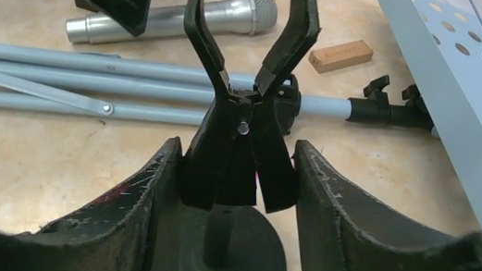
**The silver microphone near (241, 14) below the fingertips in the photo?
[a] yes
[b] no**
b

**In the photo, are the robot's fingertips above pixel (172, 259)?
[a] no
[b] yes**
b

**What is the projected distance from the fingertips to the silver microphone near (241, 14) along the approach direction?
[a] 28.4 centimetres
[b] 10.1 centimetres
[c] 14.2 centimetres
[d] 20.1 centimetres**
a

